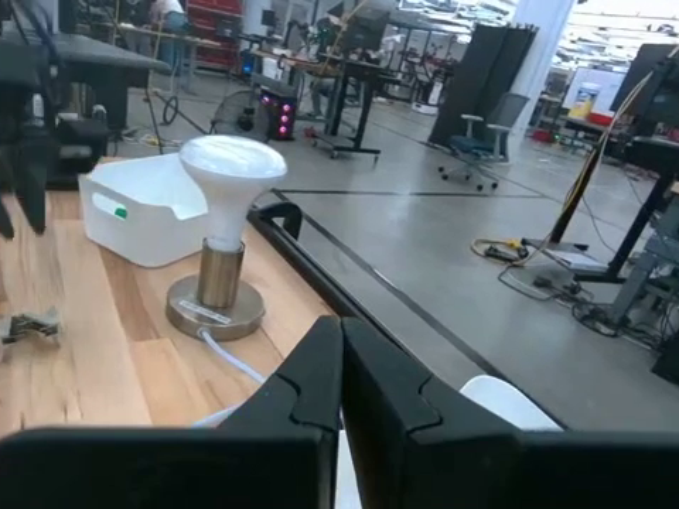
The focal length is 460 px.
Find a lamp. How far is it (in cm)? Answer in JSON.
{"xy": [234, 167], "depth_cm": 37.6}
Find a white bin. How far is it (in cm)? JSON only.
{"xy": [156, 228], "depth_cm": 50.1}
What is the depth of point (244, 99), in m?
4.679
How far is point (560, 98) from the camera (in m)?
5.169
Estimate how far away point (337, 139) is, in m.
4.972
